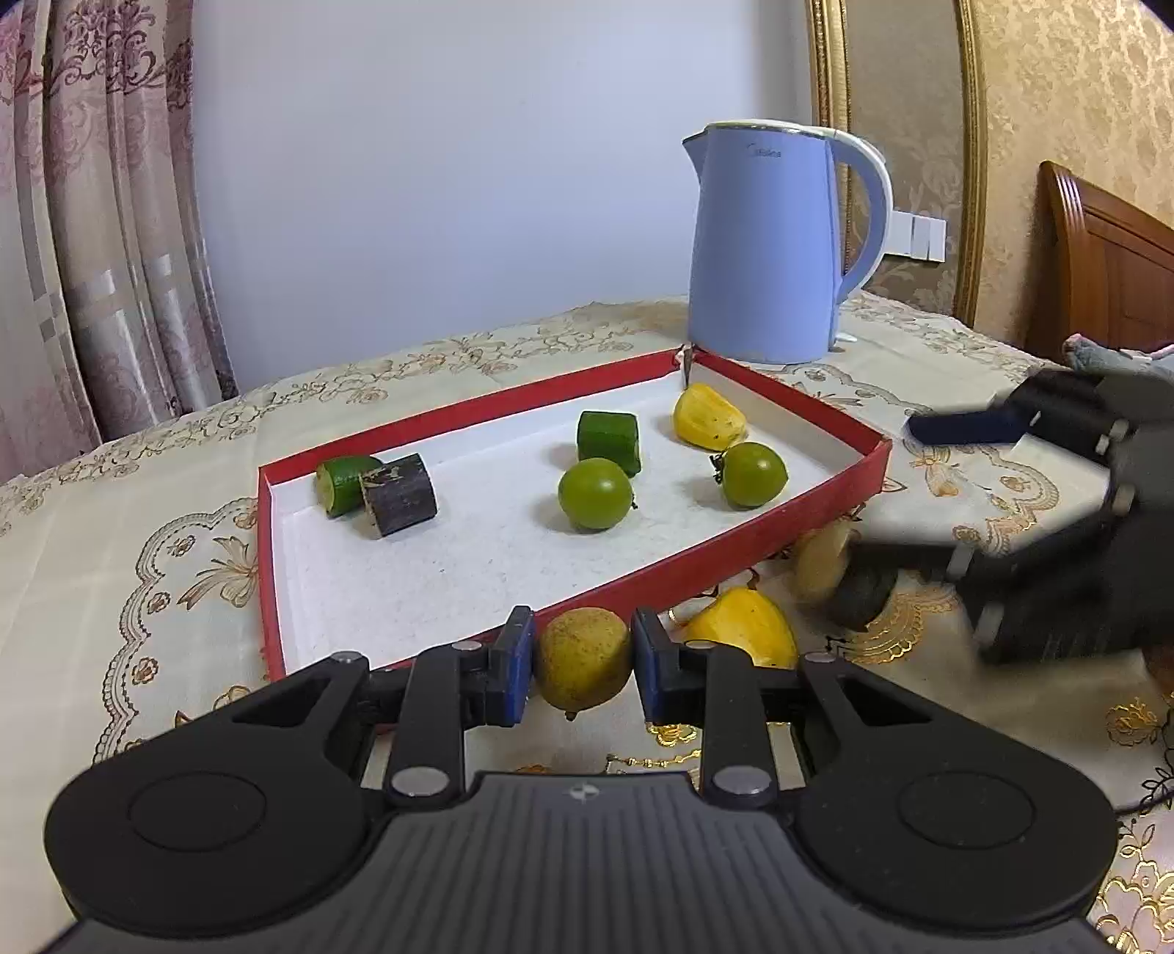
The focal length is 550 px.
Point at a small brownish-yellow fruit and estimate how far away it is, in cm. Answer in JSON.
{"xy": [585, 647], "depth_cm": 12.9}
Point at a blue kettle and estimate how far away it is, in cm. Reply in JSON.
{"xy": [768, 286], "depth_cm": 45.6}
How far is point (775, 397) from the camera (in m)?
0.35
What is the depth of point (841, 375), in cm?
46.0
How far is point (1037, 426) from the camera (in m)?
0.16
